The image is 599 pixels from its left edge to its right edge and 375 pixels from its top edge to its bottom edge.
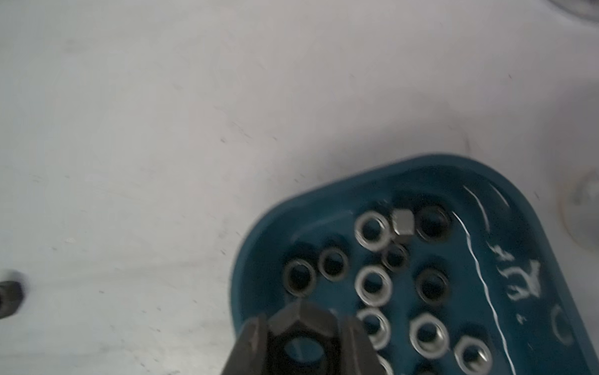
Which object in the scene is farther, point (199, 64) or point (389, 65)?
point (199, 64)

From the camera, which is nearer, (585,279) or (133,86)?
(585,279)

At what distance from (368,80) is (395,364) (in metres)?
0.179

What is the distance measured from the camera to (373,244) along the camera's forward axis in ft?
0.731

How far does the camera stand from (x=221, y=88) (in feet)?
0.845

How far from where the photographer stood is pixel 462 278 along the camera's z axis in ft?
0.737

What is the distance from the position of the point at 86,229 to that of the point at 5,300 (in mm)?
71

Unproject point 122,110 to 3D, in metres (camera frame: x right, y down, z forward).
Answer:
(-0.143, -0.060, 0.269)

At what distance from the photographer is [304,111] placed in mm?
246

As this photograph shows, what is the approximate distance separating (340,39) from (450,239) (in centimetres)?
15.5

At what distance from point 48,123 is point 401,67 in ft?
0.948

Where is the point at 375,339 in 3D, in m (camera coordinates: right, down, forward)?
(0.049, 0.089, 0.226)

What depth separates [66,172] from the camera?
274mm

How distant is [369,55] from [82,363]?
29.9cm

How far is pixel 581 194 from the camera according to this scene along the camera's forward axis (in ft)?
0.645

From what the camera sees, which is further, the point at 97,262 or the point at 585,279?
the point at 97,262

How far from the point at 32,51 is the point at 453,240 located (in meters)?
0.369

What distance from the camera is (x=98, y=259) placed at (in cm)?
26.6

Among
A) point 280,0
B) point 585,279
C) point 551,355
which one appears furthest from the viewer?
point 280,0

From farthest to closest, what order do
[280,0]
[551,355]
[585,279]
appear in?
[280,0], [585,279], [551,355]

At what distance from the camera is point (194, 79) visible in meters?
0.261

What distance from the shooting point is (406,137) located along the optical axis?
0.235m

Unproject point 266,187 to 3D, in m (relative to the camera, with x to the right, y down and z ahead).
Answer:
(-0.024, -0.002, 0.249)
